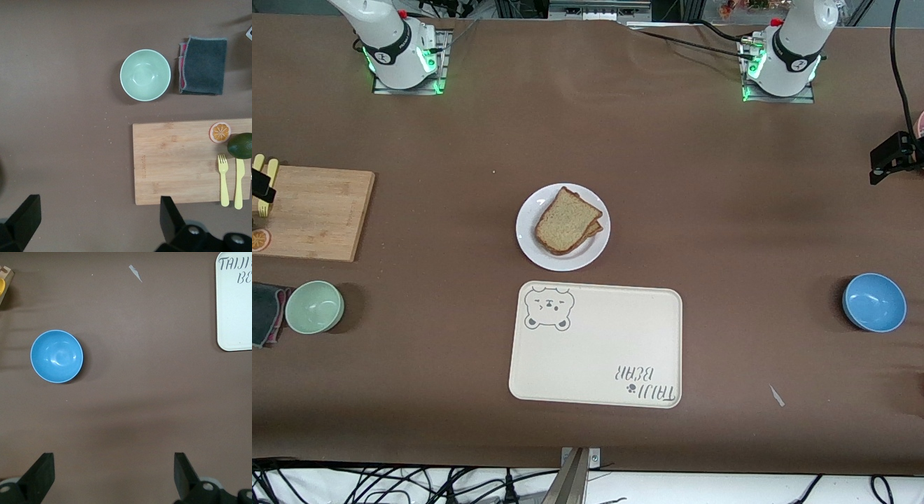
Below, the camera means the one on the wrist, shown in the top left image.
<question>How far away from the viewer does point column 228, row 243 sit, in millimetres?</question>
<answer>96</answer>
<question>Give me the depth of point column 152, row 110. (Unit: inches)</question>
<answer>21.8</answer>
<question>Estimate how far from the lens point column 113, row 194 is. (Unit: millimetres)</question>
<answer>594</answer>
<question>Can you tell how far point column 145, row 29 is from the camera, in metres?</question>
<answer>0.517</answer>
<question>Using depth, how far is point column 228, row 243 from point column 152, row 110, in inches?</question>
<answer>18.4</answer>
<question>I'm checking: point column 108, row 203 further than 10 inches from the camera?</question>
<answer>Yes</answer>
